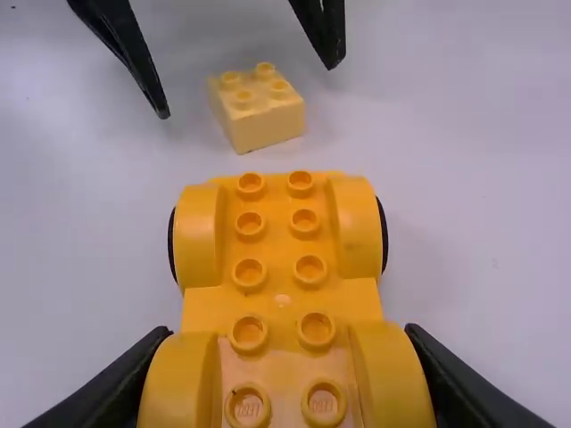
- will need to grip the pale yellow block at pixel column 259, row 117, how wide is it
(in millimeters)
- 37 mm
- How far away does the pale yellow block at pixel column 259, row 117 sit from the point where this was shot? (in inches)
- 5.7 in
